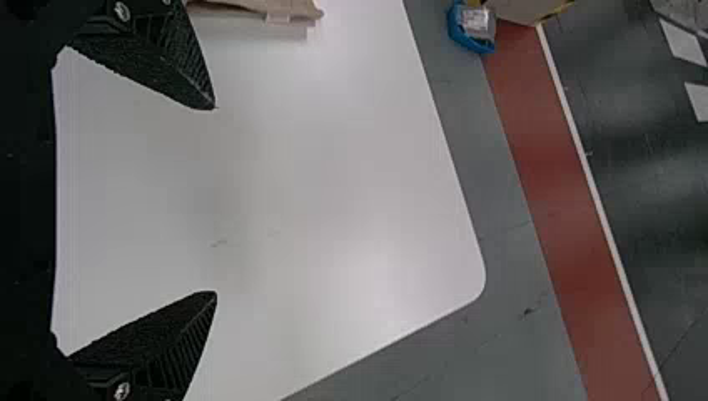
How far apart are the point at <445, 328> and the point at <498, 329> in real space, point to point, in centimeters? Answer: Approximately 34 centimeters
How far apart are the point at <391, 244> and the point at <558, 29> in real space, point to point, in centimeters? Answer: Approximately 332 centimeters
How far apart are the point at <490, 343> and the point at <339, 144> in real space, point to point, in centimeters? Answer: Approximately 153 centimeters
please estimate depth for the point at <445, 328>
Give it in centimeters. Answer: Approximately 149 centimeters
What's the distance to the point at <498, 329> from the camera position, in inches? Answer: Approximately 65 inches
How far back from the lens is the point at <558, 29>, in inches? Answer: Approximately 116 inches
